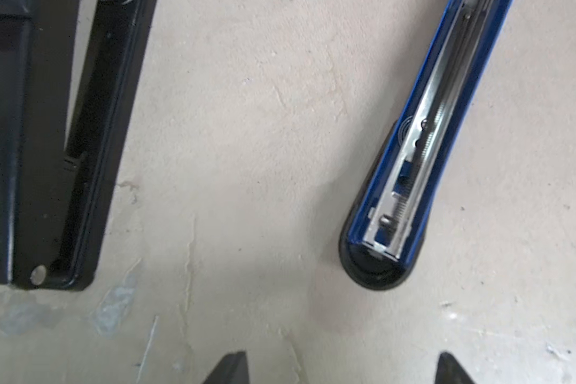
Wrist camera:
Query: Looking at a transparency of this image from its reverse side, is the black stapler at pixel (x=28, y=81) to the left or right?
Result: right
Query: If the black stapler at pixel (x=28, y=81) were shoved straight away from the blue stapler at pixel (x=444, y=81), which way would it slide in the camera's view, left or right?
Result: left
